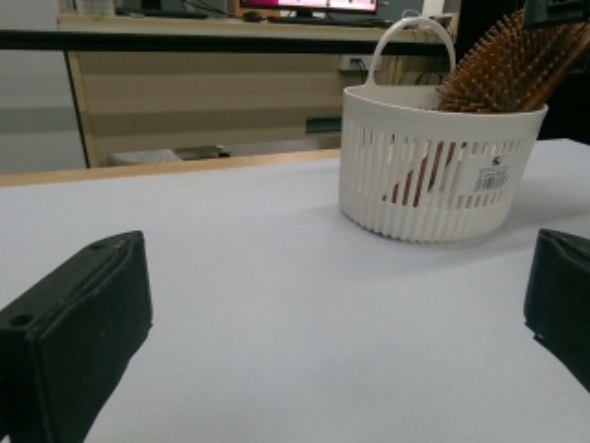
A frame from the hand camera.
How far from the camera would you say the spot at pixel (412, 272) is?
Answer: around 27.4 centimetres
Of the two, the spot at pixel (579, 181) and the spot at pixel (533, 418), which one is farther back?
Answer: the spot at pixel (579, 181)
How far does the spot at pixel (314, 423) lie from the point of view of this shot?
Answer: around 16.7 centimetres
